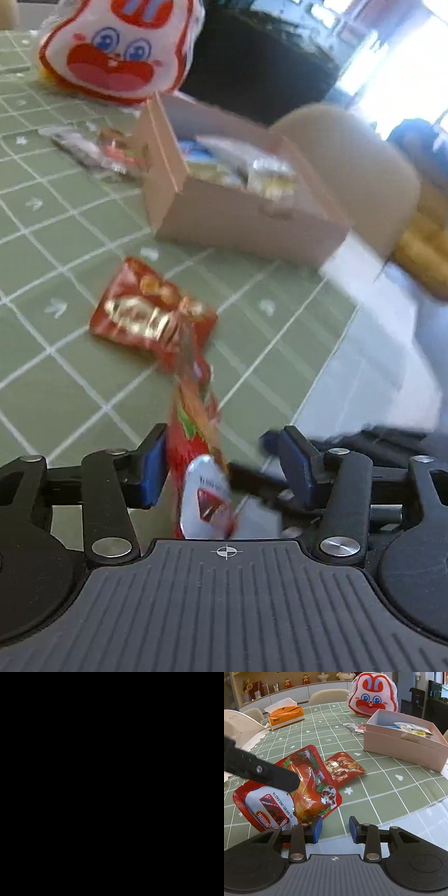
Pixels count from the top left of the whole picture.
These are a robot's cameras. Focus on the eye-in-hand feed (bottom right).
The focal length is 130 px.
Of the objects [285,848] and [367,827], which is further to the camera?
[285,848]

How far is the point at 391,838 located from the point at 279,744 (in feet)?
1.27

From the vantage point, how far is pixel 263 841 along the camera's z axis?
6.8 cm

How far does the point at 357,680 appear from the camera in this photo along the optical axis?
401mm

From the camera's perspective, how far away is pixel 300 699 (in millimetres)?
1122

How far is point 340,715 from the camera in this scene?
519 mm

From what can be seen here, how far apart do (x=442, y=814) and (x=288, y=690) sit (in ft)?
4.95

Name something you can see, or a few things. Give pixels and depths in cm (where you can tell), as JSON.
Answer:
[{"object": "small red nut packet", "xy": [344, 767], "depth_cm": 22.3}, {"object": "large red roast-duck packet", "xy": [306, 794]}, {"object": "rabbit-face snack bag", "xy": [373, 701], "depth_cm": 42.0}, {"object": "orange tissue box", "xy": [286, 717], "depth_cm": 46.8}, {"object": "pink box", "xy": [405, 747], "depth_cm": 23.6}]

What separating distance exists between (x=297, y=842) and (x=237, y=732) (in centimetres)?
64.2

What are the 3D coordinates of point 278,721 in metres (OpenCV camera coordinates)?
(-0.242, -0.268, 0.462)

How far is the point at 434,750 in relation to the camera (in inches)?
8.04

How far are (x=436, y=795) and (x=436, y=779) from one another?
0.146 ft

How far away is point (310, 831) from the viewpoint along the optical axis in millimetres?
92

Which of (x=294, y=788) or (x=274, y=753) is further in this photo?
(x=274, y=753)

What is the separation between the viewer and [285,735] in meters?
0.41

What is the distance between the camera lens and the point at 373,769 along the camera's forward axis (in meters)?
0.24

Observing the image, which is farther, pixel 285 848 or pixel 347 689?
pixel 347 689

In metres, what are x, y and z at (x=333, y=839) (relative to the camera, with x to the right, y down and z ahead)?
(-0.003, 0.070, 0.152)
